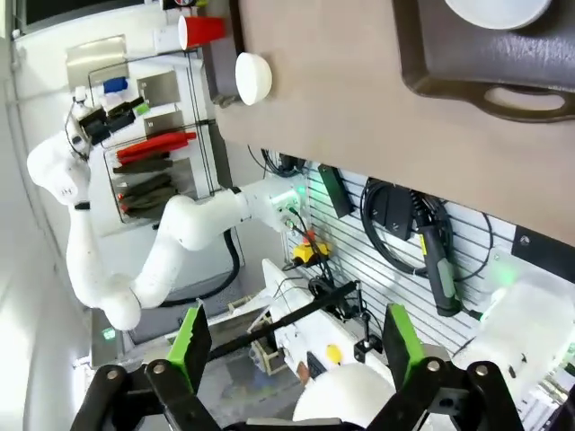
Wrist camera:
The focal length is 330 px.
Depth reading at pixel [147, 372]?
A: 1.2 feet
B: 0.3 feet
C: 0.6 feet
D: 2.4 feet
B

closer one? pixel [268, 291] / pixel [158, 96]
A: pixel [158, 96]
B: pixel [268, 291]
B

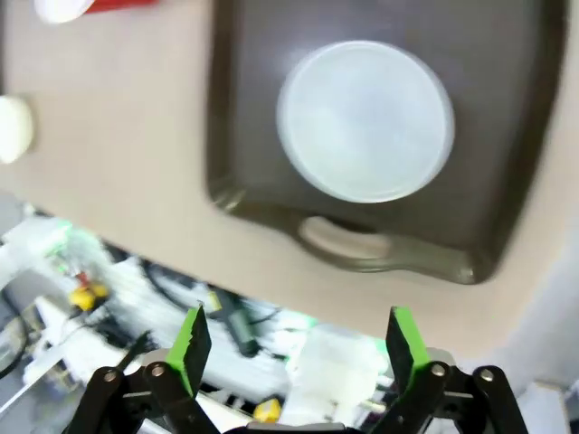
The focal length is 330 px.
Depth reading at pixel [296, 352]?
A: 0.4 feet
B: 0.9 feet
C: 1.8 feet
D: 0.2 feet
C

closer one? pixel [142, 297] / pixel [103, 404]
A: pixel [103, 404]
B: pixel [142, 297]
A

